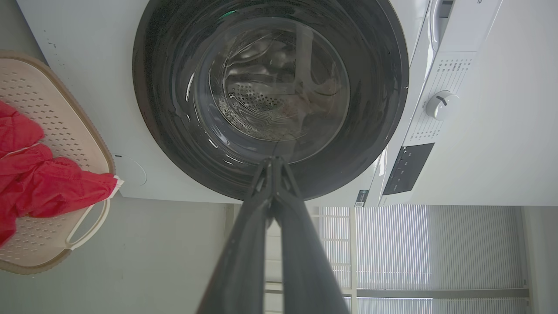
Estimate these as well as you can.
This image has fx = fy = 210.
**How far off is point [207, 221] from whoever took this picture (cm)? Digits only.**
134.8

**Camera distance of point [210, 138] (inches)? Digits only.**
19.3

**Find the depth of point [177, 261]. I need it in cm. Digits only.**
100.3

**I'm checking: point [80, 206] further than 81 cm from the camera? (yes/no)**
no

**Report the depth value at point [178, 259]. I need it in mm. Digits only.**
1010

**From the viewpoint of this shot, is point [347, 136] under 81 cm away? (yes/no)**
yes

